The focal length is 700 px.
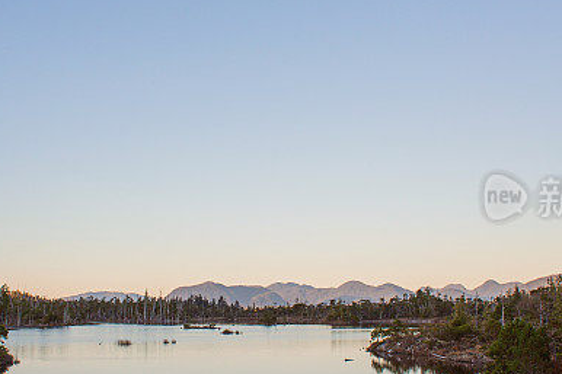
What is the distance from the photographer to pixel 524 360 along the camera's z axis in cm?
4881

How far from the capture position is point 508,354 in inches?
1954

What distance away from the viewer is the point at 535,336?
4876cm

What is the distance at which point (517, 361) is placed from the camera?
160ft

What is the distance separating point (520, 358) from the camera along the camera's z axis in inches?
1921

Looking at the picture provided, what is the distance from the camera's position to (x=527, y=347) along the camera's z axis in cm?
4861
